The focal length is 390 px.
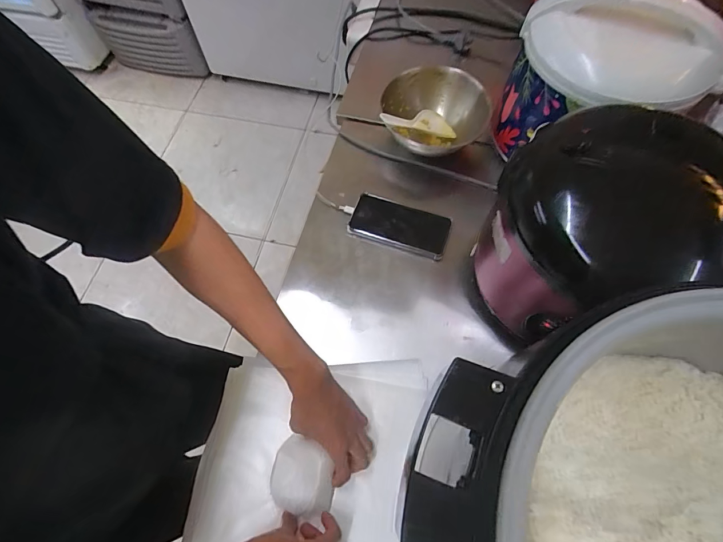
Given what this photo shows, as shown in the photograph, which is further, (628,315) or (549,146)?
(549,146)

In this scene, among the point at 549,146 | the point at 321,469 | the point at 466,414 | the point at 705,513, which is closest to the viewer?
the point at 466,414

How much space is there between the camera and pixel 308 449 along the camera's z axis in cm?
49.2

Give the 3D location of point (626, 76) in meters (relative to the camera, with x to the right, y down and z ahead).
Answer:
(0.344, -0.254, 0.513)

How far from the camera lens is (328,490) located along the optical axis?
18.96 inches

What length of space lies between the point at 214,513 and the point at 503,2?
1.199m

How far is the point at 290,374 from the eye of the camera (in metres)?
0.426

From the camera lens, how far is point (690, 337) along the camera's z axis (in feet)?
1.034

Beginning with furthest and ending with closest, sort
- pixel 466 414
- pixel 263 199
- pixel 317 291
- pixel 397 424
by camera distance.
pixel 263 199, pixel 317 291, pixel 397 424, pixel 466 414

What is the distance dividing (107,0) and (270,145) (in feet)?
3.483

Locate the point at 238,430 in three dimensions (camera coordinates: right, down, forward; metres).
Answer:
(-0.167, 0.217, 0.526)

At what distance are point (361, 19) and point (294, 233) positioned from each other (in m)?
0.836

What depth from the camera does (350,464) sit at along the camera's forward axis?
0.482 m

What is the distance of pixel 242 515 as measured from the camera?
1.605 feet

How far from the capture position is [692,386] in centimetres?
37.6

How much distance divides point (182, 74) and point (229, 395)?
79.46 inches

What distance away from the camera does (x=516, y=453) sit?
0.250 m

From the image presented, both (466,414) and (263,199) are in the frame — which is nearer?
(466,414)

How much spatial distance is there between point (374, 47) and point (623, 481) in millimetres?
958

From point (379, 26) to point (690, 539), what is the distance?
3.241 ft

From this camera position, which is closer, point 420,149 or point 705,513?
point 705,513

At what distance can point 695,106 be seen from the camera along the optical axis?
52.2 cm

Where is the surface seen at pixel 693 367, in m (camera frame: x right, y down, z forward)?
(0.303, 0.088, 0.368)
